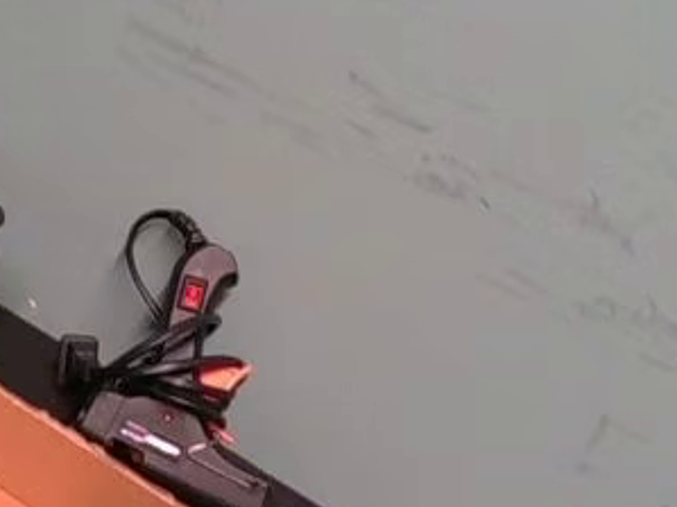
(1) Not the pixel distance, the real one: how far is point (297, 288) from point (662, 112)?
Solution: 6.2 in
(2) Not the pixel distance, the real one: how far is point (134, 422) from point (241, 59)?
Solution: 6.2 in
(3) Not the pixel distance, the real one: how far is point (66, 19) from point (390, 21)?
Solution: 5.7 in
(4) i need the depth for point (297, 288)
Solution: 15.7 in
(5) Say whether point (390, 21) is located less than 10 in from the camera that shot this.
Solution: No
